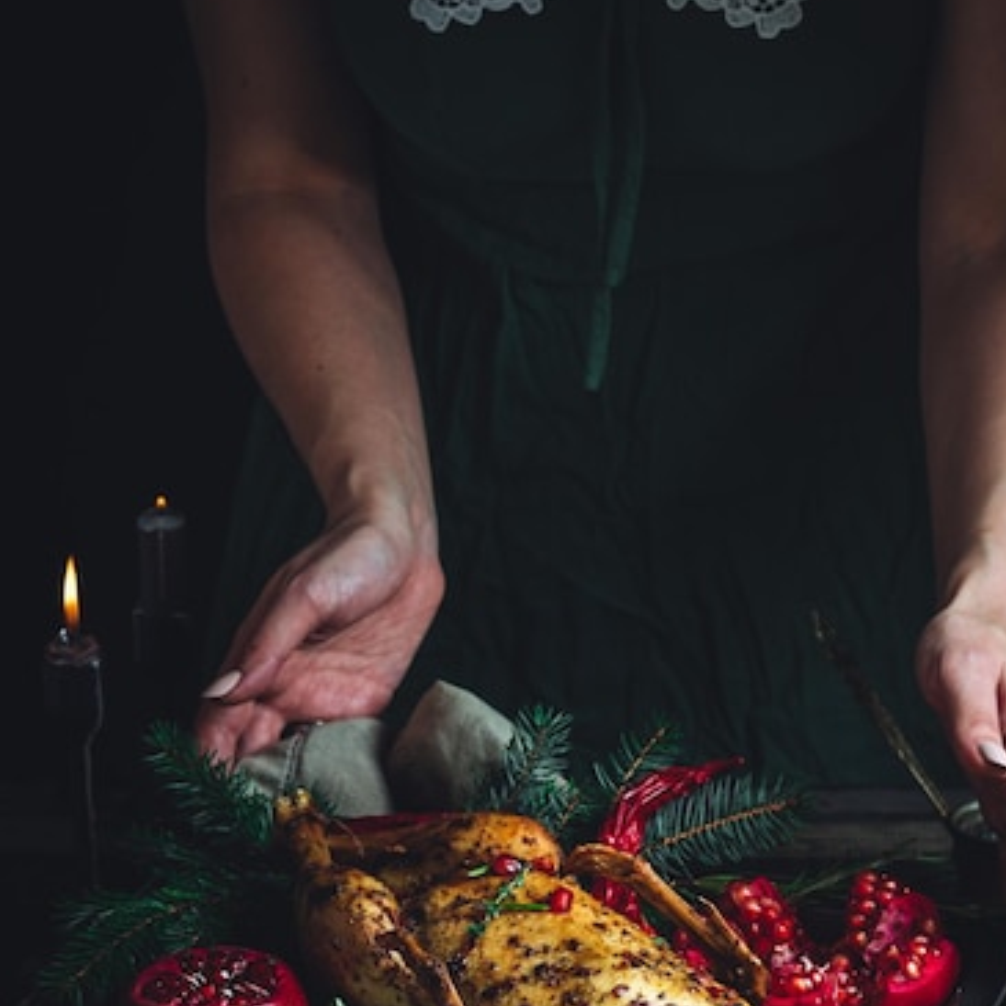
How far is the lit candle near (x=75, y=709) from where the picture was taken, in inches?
66.4

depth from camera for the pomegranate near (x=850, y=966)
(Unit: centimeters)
160.8

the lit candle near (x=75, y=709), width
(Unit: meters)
0.025

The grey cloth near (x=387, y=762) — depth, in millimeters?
1790

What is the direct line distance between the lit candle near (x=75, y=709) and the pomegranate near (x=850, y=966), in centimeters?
37.6

